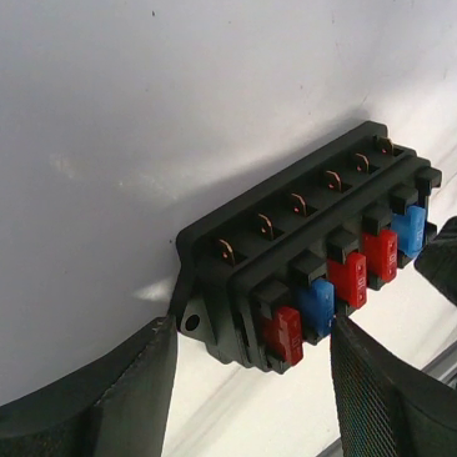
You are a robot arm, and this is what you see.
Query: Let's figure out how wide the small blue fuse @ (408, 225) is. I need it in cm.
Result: 1.0 cm
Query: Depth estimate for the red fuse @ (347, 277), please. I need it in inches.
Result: 5.9 in
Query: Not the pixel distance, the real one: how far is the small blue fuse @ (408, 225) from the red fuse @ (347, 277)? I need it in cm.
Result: 3.2 cm
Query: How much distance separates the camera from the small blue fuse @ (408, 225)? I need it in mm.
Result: 163 mm
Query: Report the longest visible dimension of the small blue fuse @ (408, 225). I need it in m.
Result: 0.016 m
